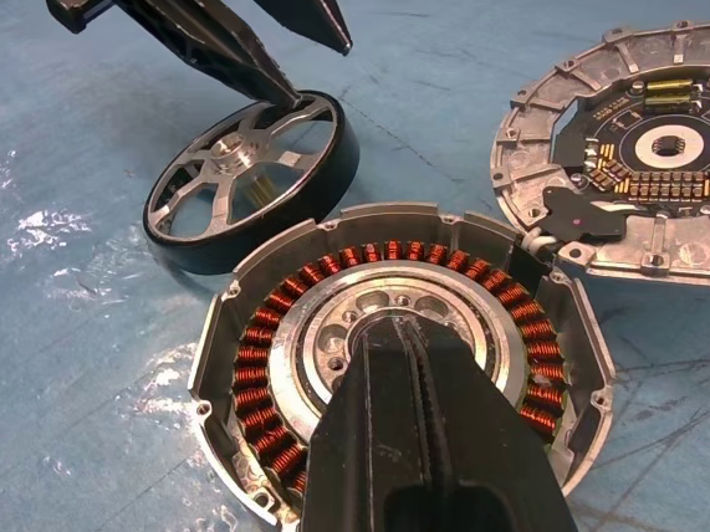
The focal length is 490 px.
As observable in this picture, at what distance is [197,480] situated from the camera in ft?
0.436

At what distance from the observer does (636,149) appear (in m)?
0.142

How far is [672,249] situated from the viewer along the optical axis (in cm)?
11.9

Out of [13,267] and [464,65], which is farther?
[464,65]

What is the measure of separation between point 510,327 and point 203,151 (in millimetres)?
143

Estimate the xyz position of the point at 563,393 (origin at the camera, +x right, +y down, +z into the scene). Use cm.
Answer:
(4.8, 2.9, 11.3)

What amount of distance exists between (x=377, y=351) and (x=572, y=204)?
0.276ft

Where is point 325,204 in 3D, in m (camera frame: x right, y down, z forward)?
(-0.010, -0.021, 0.171)

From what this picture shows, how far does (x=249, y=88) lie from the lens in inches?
7.49

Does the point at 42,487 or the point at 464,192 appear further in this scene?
the point at 464,192

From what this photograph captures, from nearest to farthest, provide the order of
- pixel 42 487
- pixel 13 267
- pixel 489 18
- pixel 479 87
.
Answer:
pixel 42 487
pixel 13 267
pixel 479 87
pixel 489 18

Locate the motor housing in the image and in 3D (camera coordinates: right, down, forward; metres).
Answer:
(264, 354), at (-0.023, 0.023, 0.125)

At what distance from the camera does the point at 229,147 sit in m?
0.194

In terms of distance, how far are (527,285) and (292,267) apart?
0.067 meters

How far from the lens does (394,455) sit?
0.060m

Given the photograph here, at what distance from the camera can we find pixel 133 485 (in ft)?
0.436

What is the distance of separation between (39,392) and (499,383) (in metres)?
0.143

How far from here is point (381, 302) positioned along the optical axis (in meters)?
0.137
